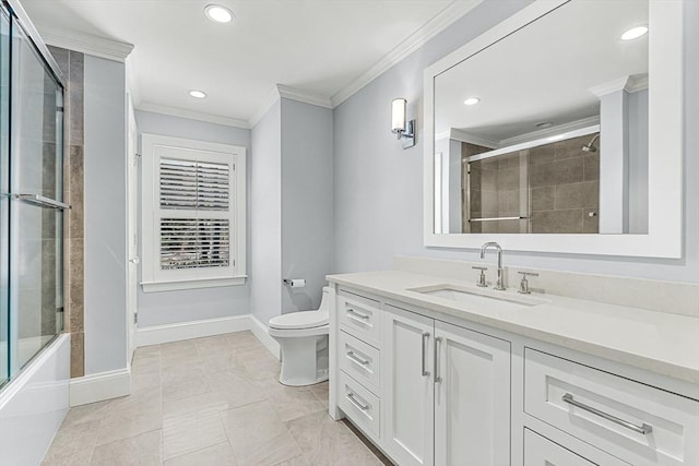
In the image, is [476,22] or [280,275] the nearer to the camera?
[476,22]

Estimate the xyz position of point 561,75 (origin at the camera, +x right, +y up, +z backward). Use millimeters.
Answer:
(956, 708, -1489)

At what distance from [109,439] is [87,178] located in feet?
5.44

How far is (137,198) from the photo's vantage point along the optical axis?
3.34m

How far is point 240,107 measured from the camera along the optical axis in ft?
11.4

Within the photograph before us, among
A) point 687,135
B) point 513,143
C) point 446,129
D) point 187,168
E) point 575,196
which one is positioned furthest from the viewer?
point 187,168

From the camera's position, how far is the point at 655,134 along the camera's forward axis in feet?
3.87

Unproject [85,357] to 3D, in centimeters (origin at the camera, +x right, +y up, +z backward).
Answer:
(-180, -85, -226)

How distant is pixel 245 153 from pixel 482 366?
3.50m

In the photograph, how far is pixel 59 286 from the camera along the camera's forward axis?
218 cm

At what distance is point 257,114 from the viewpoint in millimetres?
3609

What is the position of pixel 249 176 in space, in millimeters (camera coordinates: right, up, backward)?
(-1181, 671, -3910)

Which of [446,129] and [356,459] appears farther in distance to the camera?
[446,129]

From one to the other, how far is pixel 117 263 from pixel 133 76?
1608mm

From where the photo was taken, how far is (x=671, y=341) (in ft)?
2.78

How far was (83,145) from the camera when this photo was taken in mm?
2262

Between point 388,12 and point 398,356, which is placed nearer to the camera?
point 398,356

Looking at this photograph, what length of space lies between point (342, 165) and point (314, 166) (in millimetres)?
277

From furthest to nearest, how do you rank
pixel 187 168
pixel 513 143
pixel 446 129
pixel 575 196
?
pixel 187 168
pixel 446 129
pixel 513 143
pixel 575 196

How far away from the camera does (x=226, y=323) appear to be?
12.3 ft

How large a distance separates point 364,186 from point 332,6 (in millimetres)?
1279

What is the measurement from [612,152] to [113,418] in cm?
302

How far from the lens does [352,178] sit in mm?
2945
